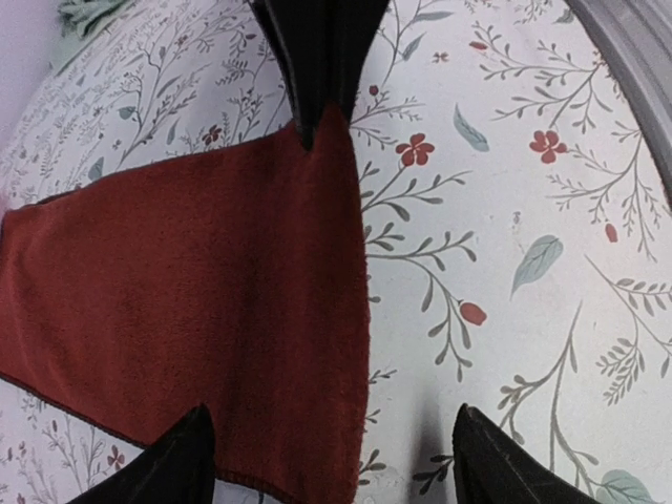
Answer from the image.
Your fingertips get to the red-brown towel located at (183,282) if you move the hand 0.069 m to the left, 0.006 m up and 0.069 m forward.
